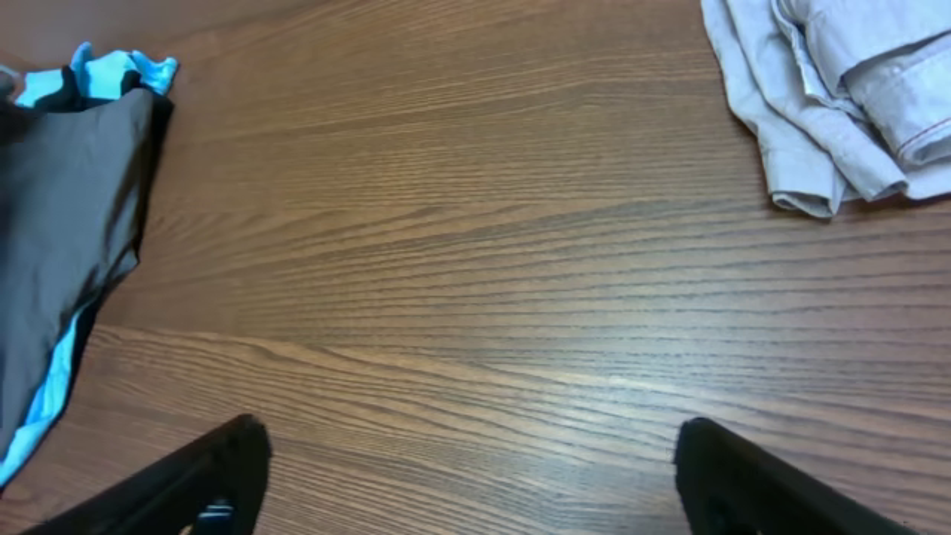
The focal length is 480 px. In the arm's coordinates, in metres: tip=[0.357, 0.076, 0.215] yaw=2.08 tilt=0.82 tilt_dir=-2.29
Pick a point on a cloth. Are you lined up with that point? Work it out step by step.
Cloth: at (780, 72)
Going straight down, the gripper lands at: (598, 436)
Error right in the image ≈ 0.132 m
Error up in the image ≈ 0.217 m
Image right, in the arm's axes = (cos(yaw), sin(yaw)) = (cos(2.08), sin(2.08)) = (-0.487, 0.873)
Image up, in the arm's axes = (-sin(yaw), cos(yaw)) = (-0.873, -0.487)
Move = error right × image right + error up × image up = 0.132 × (-0.487, 0.873) + 0.217 × (-0.873, -0.487) = (-0.254, 0.010) m
Target = tip + move = (0.357, 0.076) + (-0.254, 0.010) = (0.103, 0.086) m
Length of the move = √((-0.254)² + 0.010²) = 0.254 m
Lined up (within 0.02 m)? 0.254 ≥ 0.02, so no
